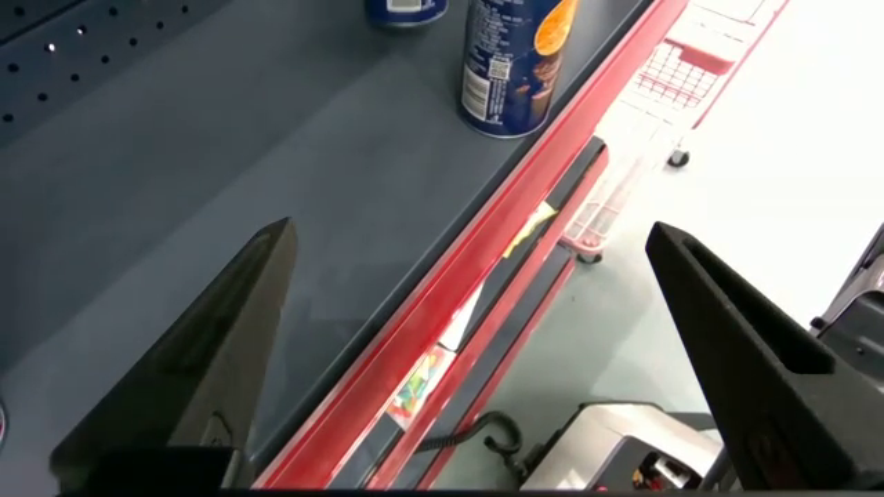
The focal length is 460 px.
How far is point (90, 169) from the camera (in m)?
0.303
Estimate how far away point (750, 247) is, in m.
1.379
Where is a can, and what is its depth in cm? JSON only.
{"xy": [517, 28], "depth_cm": 24.5}
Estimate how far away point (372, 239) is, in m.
0.274
